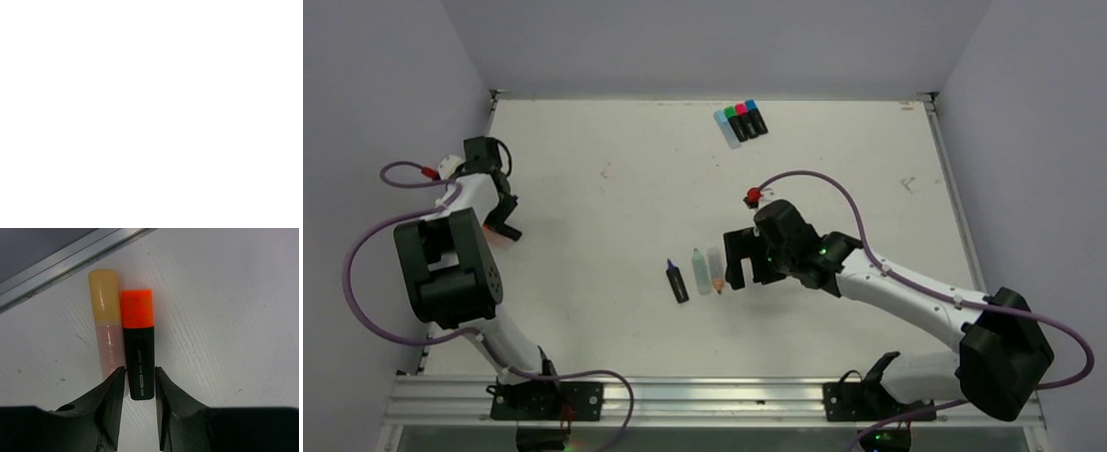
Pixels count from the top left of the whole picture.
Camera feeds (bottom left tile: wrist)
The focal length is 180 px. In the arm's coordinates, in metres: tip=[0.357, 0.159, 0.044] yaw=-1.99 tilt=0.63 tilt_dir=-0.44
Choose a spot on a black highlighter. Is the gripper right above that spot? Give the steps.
Black highlighter: pixel (139, 354)
Spot straight below the gripper: (142, 364)
Gap right in the image ~ -0.002 m
Gap up in the image ~ 0.010 m
Image right, in the arm's axes = (cos(yaw), sin(yaw)) = (cos(-1.99), sin(-1.99)) = (-0.407, -0.913)
Image up, in the arm's axes = (-sin(yaw), cos(yaw)) = (0.913, -0.407)
Move = gap right * image right + gap up * image up = -0.002 * (-0.407, -0.913) + 0.010 * (0.913, -0.407) = (0.010, -0.002) m
Goal = tip + move = (0.357, 0.159) + (0.010, -0.002) = (0.367, 0.157) m
Length of the move = sqrt(0.010**2 + (-0.002)**2) = 0.010 m
Lined up (within 0.02 m)? 0.010 < 0.02, so yes
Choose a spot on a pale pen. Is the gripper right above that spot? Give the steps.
Pale pen: pixel (106, 340)
Spot straight below the gripper: (142, 364)
Gap right in the image ~ -0.031 m
Gap up in the image ~ 0.022 m
Image right, in the arm's axes = (cos(yaw), sin(yaw)) = (cos(-1.99), sin(-1.99)) = (-0.407, -0.913)
Image up, in the arm's axes = (-sin(yaw), cos(yaw)) = (0.913, -0.407)
Move = gap right * image right + gap up * image up = -0.031 * (-0.407, -0.913) + 0.022 * (0.913, -0.407) = (0.033, 0.019) m
Goal = tip + move = (0.357, 0.159) + (0.033, 0.019) = (0.390, 0.178) m
Length of the move = sqrt(0.033**2 + 0.019**2) = 0.038 m
Lined up (within 0.02 m)? 0.038 >= 0.02, so no
